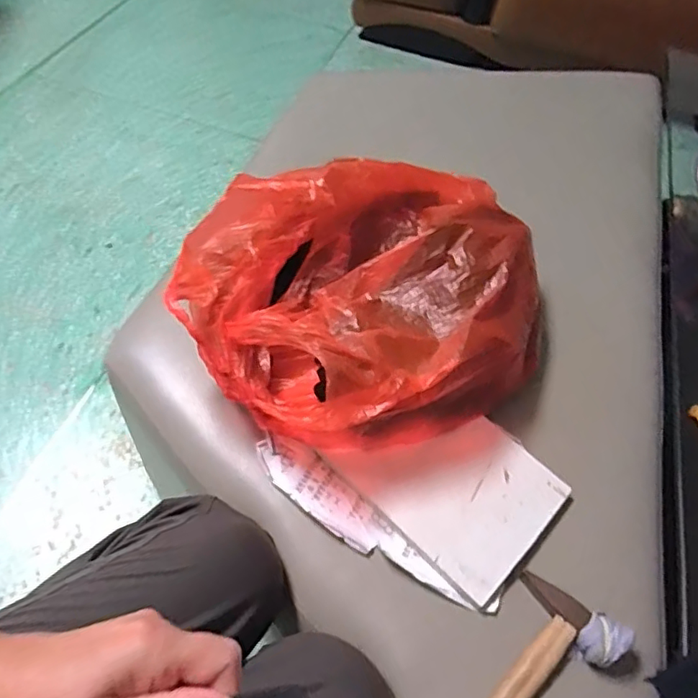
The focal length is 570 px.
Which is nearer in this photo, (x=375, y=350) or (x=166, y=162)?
(x=375, y=350)

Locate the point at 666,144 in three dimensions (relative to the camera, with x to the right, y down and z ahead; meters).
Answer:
(0.638, -0.410, 1.153)

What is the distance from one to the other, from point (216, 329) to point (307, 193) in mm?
171

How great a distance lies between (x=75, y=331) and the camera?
3.669ft

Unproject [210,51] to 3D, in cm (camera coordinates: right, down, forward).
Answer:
(-42.3, -90.9, 175.4)

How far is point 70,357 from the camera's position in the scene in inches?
42.44

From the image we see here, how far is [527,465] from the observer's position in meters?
0.62

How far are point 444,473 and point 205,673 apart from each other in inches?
14.53

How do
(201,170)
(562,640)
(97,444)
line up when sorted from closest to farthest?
(562,640) < (97,444) < (201,170)

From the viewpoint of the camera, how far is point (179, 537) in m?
0.50

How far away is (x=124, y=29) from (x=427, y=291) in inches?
65.71

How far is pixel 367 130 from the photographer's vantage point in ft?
3.94

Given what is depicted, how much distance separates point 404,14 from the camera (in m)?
1.56

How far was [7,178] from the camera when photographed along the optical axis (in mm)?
1323

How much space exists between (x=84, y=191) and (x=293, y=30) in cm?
96.3

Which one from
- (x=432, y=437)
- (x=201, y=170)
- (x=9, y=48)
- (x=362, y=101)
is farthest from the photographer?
(x=9, y=48)

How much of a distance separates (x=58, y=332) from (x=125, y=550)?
0.74 metres

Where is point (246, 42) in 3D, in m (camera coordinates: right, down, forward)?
(-0.317, -0.949, 1.776)

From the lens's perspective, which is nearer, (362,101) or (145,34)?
(362,101)

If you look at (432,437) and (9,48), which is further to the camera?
(9,48)

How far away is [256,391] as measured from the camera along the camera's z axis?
562mm

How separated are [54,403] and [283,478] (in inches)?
24.79

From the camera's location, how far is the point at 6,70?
155.3cm
